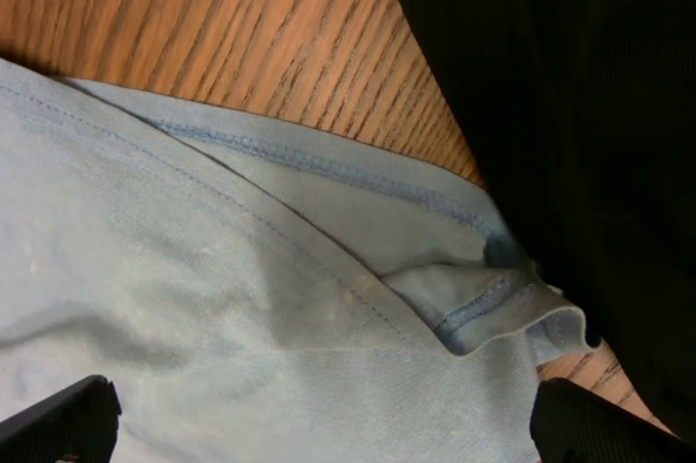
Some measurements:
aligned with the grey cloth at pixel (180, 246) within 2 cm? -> no
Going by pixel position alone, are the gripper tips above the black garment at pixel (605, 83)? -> No.
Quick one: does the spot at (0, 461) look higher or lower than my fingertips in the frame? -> The spot at (0, 461) is lower in the frame.
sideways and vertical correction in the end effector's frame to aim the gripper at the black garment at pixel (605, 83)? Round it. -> To line the gripper up with the black garment at pixel (605, 83) in its own frame, it should move 0.08 m right and 0.06 m up.
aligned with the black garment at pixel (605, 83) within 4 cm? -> no
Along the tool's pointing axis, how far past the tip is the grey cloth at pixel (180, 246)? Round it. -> Only counting the approach direction, the grey cloth at pixel (180, 246) is forward of the fingertip plane by 0.08 m.
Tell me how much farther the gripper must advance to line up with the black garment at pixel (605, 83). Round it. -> Projected onto the approach axis, the distance from the fingertips to the black garment at pixel (605, 83) comes to 0.06 m.
